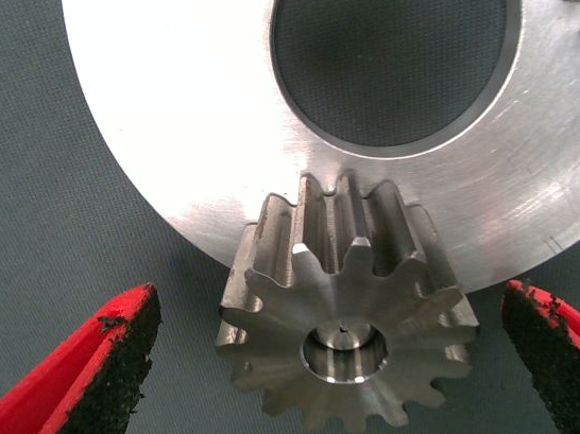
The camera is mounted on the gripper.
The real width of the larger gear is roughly 4.8cm.
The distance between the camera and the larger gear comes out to 7.8cm.
